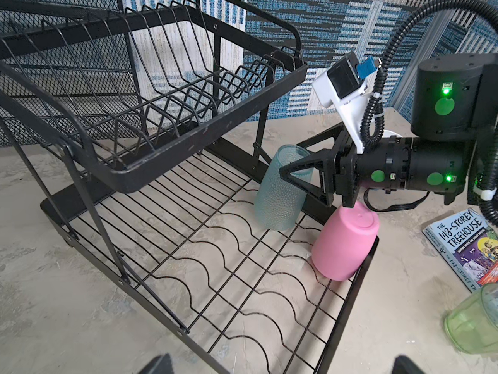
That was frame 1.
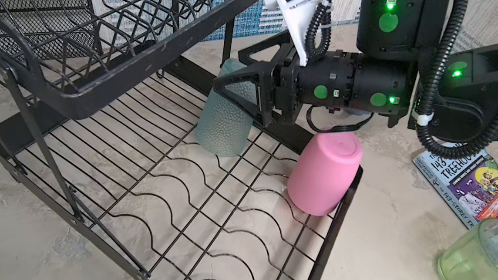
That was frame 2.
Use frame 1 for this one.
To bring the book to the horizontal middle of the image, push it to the left.
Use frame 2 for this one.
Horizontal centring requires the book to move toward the left.
